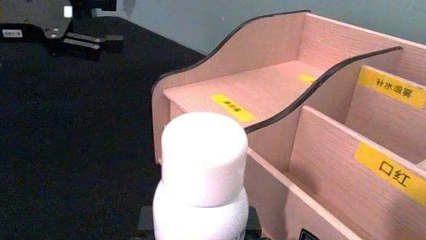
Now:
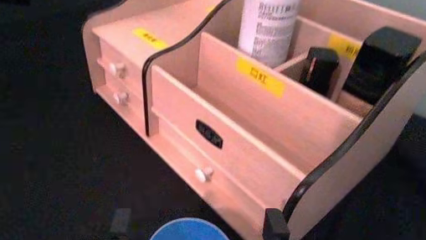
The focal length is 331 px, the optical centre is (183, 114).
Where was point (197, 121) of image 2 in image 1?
[304, 231]
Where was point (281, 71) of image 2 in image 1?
out of view
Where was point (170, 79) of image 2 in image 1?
[265, 165]
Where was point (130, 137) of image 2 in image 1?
hidden
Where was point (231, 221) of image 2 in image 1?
out of view
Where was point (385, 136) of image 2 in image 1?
out of view
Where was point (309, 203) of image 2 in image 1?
out of view
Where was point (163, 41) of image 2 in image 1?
[249, 112]
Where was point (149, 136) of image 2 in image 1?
hidden
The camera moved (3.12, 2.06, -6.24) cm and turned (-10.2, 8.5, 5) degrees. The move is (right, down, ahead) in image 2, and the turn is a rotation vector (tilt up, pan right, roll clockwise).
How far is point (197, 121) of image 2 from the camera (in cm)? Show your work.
In image 1: (304, 231)
Lens distortion: small
With the camera's turn undone = (304, 231) rotated by (10.2, -8.5, -5) degrees = (253, 157)
Shift in x = 253 - 197 = 56 px
Pixels from centre = 253 - 183 = 70 px
Depth = (focal length * move right - pixels from centre * move ahead) / shift = (331 * 3.12 - 70 * (-6.24)) / 56 = (1032.72 - (-436.8)) / 56 = 1469.52 / 56 = 26.2 cm
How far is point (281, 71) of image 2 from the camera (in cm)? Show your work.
In image 1: out of view, so can't triangulate
Depth ~ 27.0 cm
